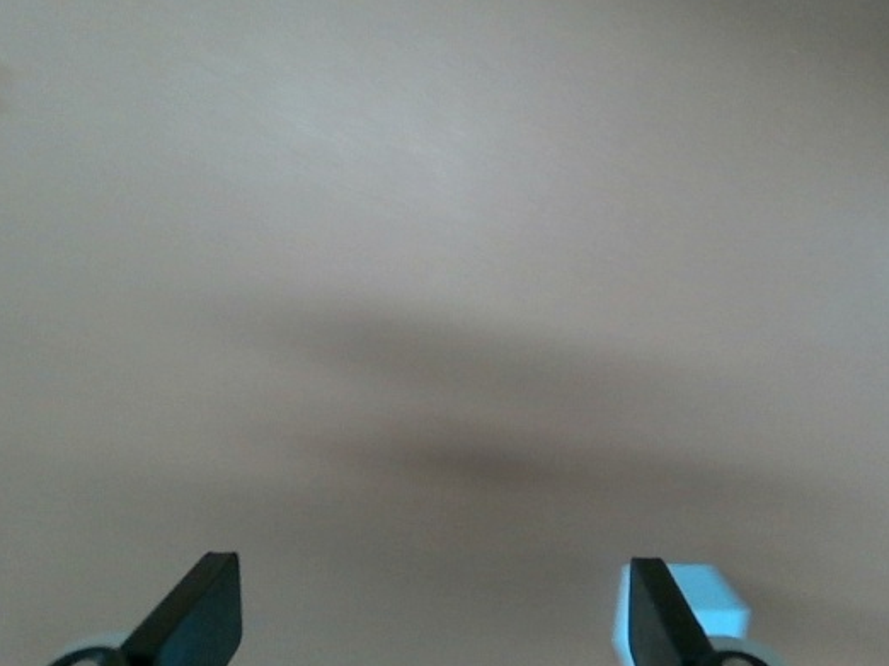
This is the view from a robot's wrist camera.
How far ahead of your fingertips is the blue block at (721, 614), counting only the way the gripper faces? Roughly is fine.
About 26 centimetres.
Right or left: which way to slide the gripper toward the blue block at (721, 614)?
Right.
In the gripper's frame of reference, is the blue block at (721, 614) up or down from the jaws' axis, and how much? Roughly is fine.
Down by 16 centimetres.
